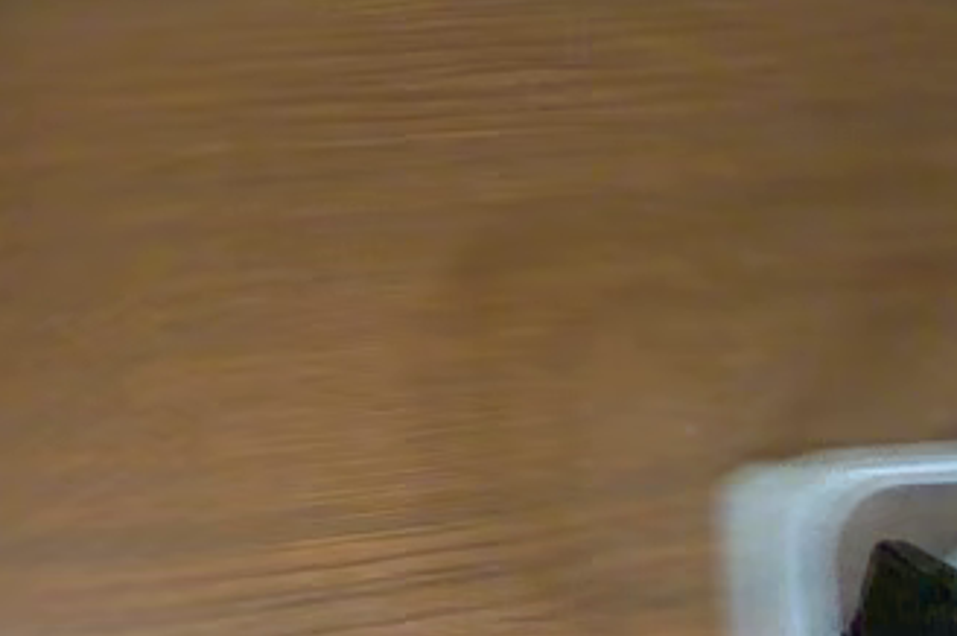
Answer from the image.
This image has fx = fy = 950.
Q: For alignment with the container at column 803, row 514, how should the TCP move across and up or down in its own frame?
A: Right: 135 mm, down: 146 mm
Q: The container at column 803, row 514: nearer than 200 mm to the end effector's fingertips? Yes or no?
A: No
